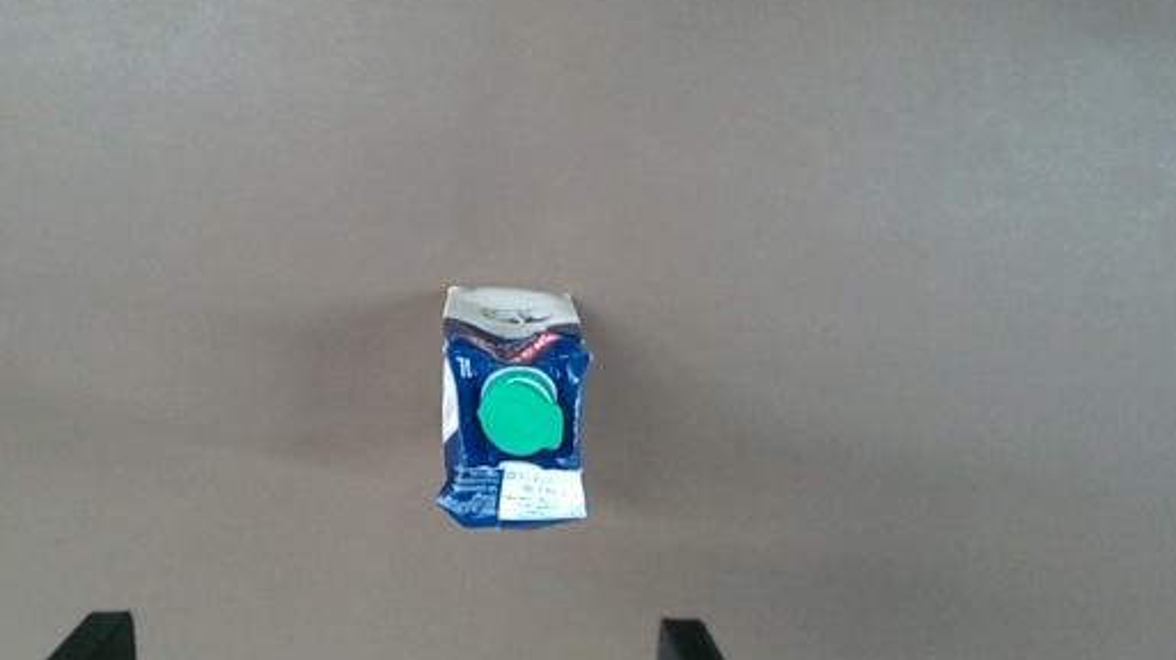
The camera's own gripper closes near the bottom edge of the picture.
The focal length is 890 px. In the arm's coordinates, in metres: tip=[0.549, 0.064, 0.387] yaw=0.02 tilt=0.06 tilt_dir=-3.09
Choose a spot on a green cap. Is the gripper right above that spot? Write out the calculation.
Green cap: at (521, 418)
Where the gripper would land: (461, 407)
Offset right in the picture ~ 0.024 m
Offset up in the picture ~ -0.002 m
Picture right, in the arm's axes = (cos(yaw), sin(yaw)) = (cos(0.02), sin(0.02)) = (1.000, 0.020)
Picture up, in the arm's axes = (-sin(yaw), cos(yaw)) = (-0.020, 1.000)
Move = offset right * picture right + offset up * picture up = 0.024 * (1.000, 0.020) + (-0.002) * (-0.020, 1.000) = (0.024, -0.002) m
New position = tip + move = (0.549, 0.064) + (0.024, -0.002) = (0.573, 0.062) m
Distance to move = sqrt(0.024**2 + (-0.002)**2) = 0.024 m
Lined up (within 0.02 m)? 0.024 >= 0.02, so no
